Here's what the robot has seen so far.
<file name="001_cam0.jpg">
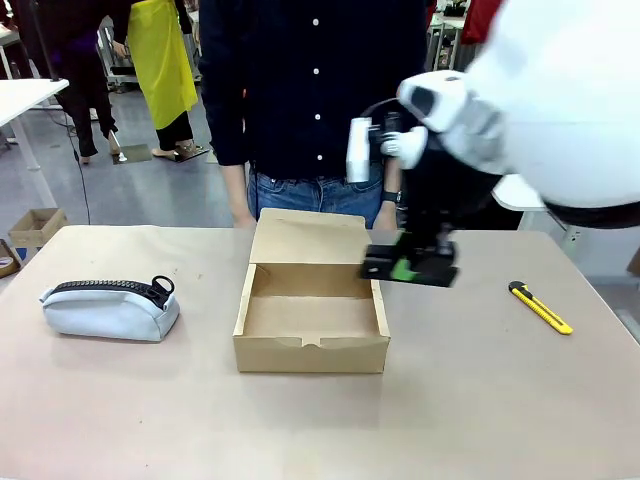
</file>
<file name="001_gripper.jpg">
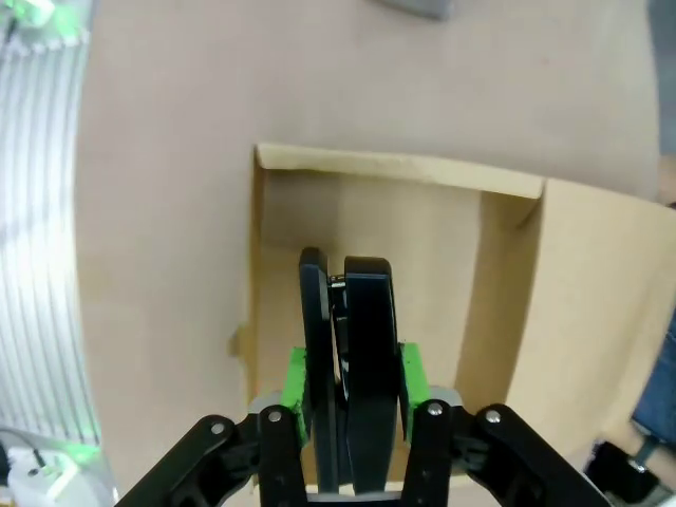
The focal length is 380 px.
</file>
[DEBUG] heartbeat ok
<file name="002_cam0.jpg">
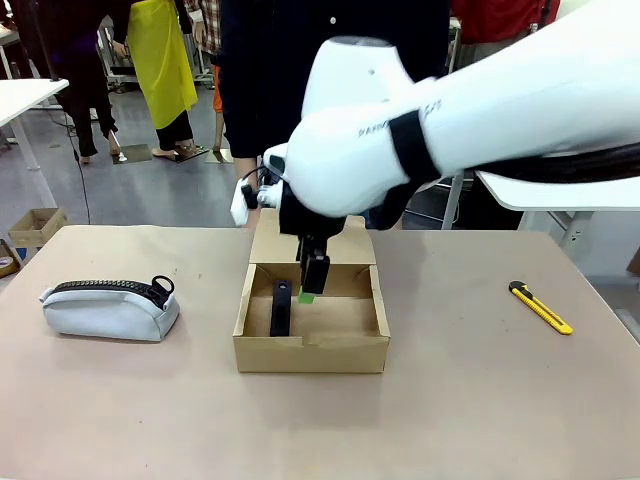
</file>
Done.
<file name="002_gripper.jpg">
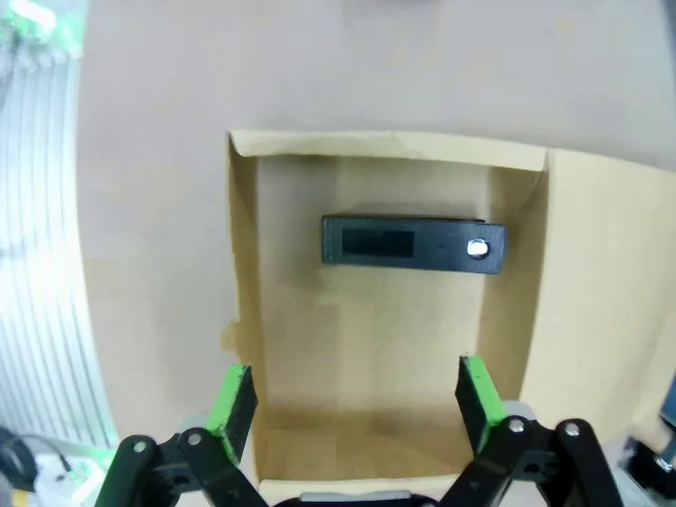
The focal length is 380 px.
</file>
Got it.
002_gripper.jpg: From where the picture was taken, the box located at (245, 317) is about 242 mm away.
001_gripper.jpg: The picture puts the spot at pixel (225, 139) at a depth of 271 mm.
